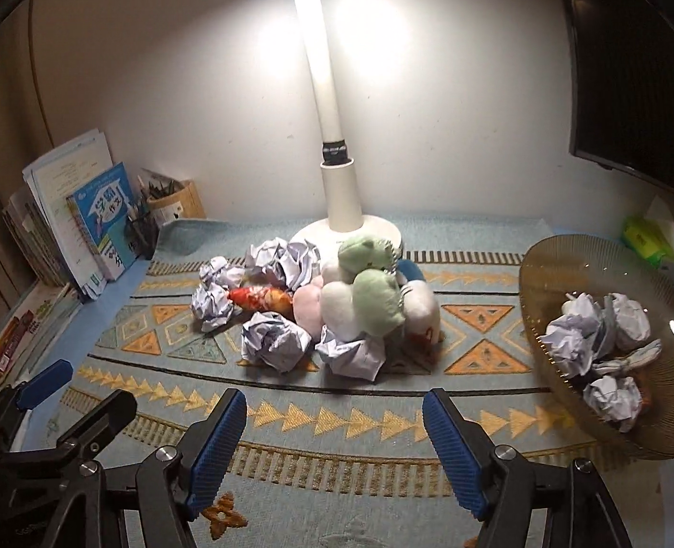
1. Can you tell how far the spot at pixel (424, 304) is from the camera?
Around 22.0 cm
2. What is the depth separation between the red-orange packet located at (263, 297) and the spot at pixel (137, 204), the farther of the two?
Around 16.1 cm
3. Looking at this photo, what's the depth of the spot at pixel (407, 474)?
Around 16.8 cm
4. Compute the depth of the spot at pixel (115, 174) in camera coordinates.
Around 44.8 cm
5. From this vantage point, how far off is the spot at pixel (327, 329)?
Around 24.9 cm
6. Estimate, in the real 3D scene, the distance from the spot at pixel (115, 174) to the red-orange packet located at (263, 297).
Around 46.5 cm
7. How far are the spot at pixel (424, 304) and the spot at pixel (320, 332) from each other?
Around 9.8 cm
